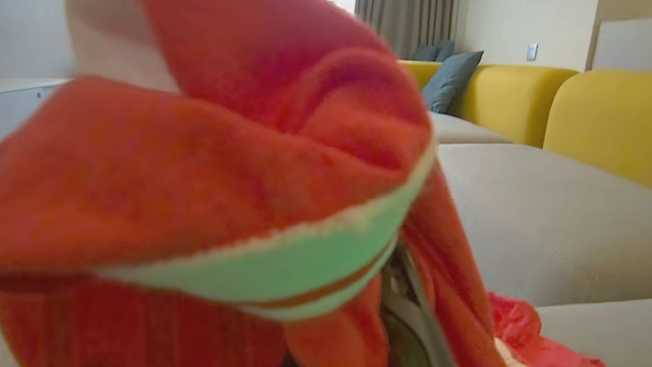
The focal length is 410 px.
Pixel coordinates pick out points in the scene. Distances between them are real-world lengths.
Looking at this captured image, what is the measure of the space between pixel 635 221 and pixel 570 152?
707 millimetres

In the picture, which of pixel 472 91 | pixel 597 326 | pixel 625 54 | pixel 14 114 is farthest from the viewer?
pixel 472 91

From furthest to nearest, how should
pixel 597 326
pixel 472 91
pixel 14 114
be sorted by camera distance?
pixel 472 91 > pixel 14 114 > pixel 597 326

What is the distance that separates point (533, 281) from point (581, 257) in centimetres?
10.3

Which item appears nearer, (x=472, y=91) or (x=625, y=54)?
(x=625, y=54)

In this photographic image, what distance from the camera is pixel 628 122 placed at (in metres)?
1.157

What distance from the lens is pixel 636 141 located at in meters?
1.116

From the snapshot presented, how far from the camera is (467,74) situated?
2.344 meters

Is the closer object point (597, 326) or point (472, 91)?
point (597, 326)

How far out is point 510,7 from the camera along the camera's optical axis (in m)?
2.495

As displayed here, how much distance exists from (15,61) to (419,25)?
9.496 ft

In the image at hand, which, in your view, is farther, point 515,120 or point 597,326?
point 515,120

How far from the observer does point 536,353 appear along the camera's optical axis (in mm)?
362

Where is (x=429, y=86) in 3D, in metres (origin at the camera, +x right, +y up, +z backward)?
(0.677, 0.630, -2.605)

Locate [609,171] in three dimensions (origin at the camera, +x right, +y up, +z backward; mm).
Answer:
(899, 36, -1213)

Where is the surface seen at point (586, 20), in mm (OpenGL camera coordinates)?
(1231, 774, -1804)

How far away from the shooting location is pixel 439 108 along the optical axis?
2.357 m

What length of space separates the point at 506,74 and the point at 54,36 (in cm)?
287.9

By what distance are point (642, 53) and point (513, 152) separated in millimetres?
682

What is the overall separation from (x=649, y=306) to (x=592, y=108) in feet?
3.396

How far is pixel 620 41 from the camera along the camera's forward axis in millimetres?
1557

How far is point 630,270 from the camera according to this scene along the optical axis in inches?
25.34

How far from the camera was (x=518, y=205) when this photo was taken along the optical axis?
92.6cm
